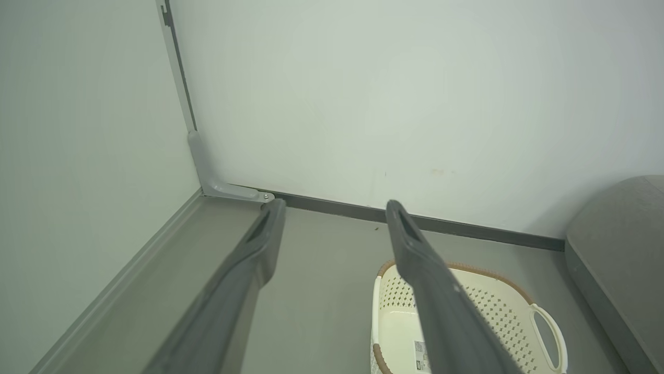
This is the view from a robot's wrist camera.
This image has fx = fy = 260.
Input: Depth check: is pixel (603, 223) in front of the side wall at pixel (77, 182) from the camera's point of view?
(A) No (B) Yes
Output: A
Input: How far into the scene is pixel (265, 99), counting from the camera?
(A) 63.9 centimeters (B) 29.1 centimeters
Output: A
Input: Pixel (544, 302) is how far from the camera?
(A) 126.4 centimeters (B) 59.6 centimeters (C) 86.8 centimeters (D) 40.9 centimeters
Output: B
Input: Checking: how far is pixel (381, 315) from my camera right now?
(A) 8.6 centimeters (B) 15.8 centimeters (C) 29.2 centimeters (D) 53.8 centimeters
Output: D
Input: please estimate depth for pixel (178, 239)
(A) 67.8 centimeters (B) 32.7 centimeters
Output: A
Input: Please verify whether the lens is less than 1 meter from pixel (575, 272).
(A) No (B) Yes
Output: B
